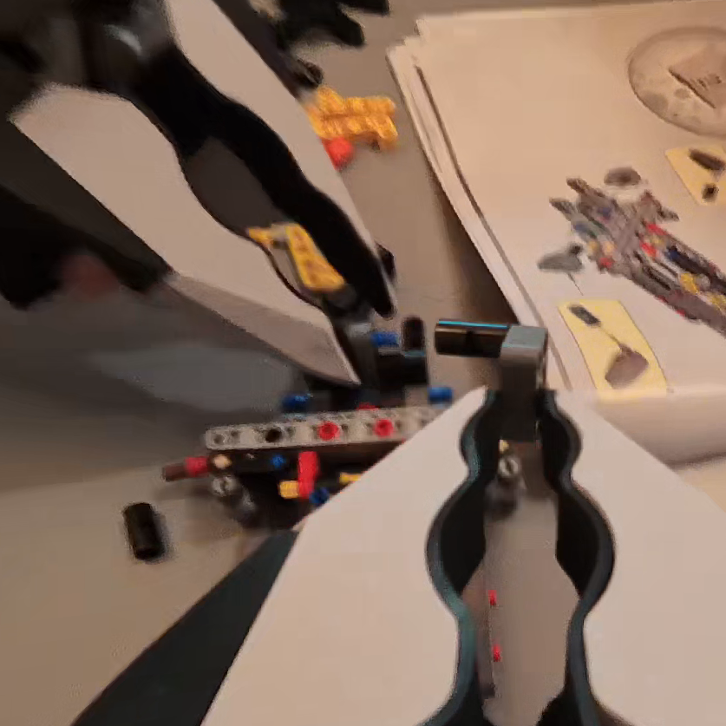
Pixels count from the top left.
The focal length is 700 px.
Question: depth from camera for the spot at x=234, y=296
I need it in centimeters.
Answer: around 19.8 cm

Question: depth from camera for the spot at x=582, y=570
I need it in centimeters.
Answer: around 9.8 cm

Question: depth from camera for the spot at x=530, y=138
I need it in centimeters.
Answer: around 31.6 cm

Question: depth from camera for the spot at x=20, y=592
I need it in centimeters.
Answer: around 22.4 cm

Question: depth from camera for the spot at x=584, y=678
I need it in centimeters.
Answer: around 6.6 cm

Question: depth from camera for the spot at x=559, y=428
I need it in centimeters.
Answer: around 11.7 cm

